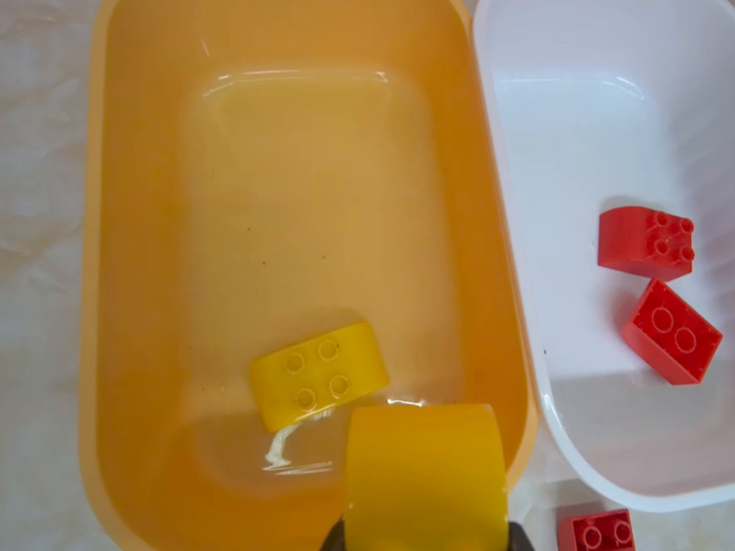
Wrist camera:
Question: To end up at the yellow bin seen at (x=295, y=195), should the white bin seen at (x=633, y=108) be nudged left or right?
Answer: left

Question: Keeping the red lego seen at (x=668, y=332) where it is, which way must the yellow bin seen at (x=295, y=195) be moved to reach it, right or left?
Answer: right

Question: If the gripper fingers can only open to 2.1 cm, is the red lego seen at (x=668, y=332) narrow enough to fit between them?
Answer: nope

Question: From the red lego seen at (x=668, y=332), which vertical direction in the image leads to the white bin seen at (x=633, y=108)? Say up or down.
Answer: up

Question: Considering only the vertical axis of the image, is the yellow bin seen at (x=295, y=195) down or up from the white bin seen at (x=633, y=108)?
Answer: down

